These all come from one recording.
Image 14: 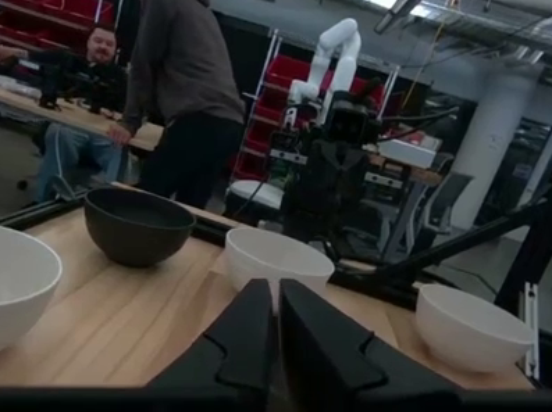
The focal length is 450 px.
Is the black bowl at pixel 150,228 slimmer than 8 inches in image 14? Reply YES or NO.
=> YES
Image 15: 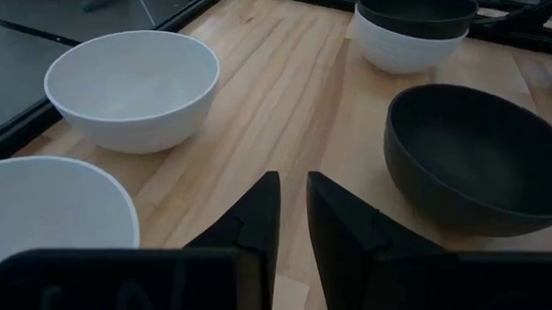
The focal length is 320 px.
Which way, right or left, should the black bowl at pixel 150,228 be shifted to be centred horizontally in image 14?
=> right
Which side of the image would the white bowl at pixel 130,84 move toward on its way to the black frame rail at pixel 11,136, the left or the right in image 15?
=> left
